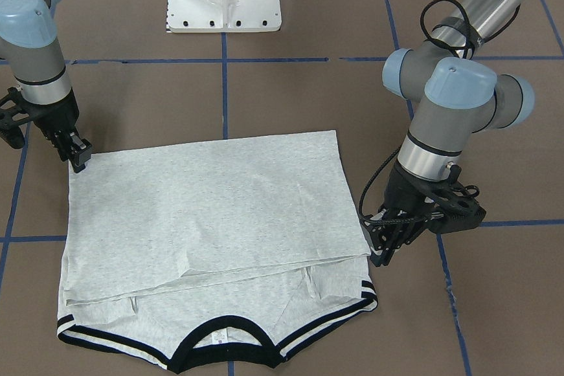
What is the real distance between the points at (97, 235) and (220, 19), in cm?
55.3
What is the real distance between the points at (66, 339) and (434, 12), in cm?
105.7
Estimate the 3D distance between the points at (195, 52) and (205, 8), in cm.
12.1
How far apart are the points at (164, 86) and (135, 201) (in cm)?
27.3
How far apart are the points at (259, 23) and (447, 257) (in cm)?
64.6
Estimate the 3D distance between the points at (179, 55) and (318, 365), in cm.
70.0
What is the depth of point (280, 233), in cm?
83.5
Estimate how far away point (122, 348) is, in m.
0.738
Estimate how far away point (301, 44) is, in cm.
102.6
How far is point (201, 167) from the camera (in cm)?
87.9
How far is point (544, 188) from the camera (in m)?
0.901
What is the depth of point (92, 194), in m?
0.843
